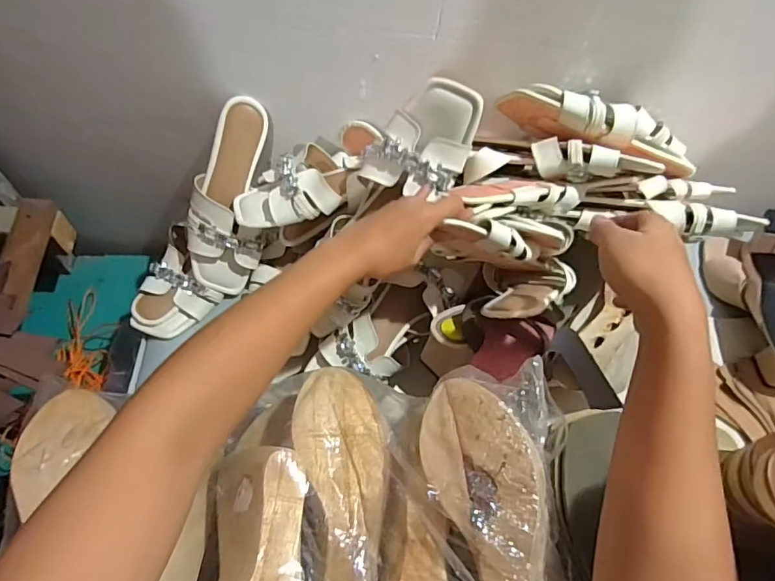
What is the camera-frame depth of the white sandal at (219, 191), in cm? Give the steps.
Edges: (238, 96), (221, 297)
True size parallel to the image plane ≈ 25.1 cm
Apparent size = √((238 - 221)² + (297 - 96)²) = 202 px
Focal length ≈ 490 px
Distance = focal length × true size / apparent size = 490 × 25.1 / 202 = 60.9 cm
